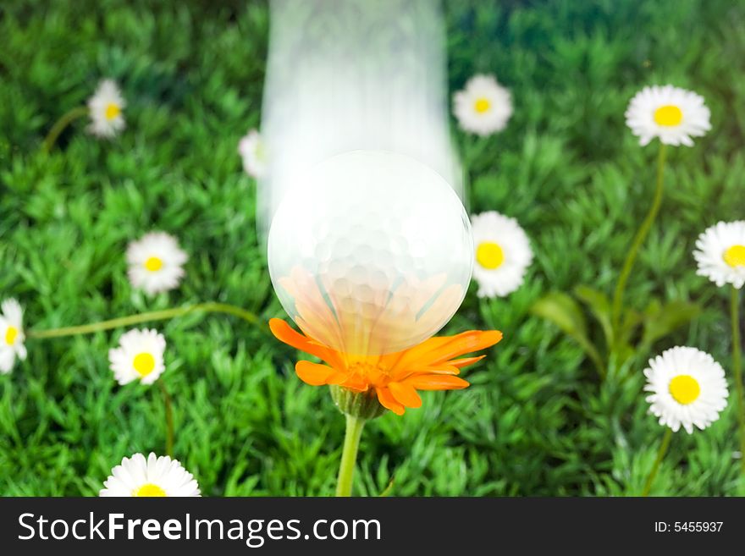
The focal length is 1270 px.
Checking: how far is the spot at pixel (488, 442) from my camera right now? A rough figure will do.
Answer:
approx. 339 millimetres
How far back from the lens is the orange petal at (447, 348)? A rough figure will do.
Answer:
approx. 264 millimetres
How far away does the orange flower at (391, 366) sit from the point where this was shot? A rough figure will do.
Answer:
approx. 261 millimetres
